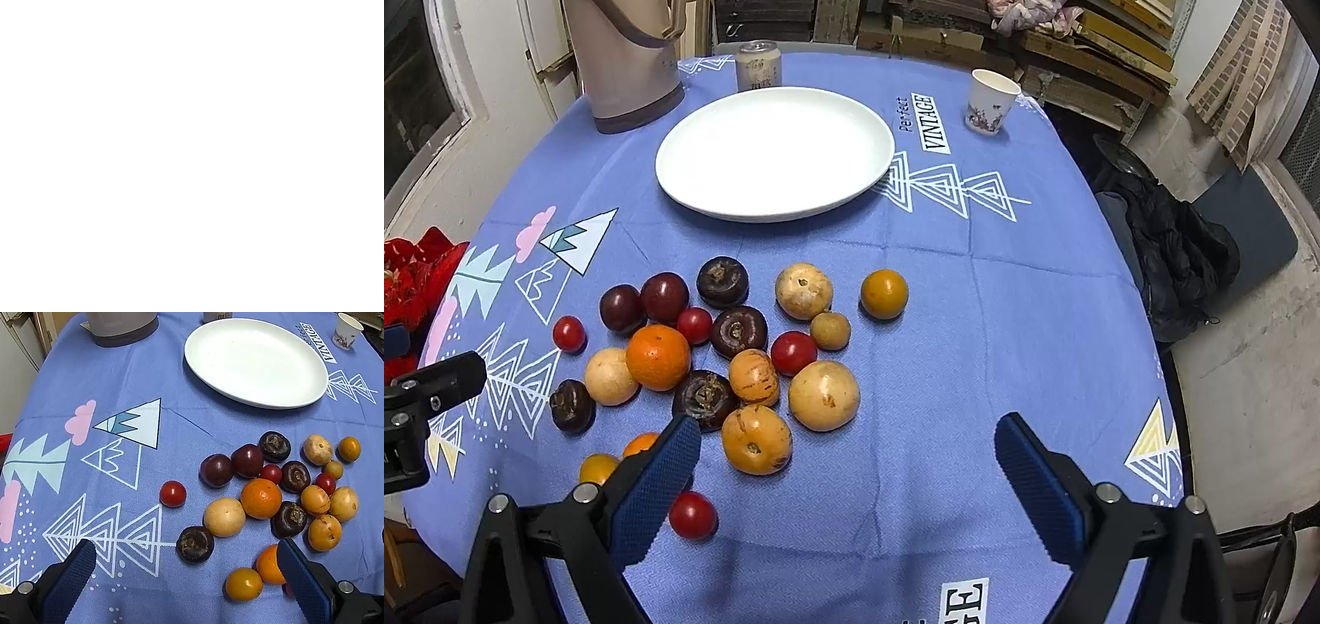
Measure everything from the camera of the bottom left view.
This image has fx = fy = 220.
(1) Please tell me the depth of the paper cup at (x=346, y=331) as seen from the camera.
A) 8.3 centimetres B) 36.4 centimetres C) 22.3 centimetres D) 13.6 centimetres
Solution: B
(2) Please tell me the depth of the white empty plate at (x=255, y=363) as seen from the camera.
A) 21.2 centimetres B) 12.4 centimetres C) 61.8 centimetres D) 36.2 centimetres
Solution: D
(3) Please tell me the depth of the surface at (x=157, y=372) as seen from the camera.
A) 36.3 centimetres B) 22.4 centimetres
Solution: A
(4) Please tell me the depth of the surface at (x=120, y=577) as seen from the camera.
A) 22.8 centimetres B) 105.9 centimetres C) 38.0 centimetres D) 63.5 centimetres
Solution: A
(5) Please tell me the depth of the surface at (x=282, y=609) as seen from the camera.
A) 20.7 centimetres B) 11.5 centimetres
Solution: A
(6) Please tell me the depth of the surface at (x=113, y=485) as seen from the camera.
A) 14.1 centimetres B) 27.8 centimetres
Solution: B
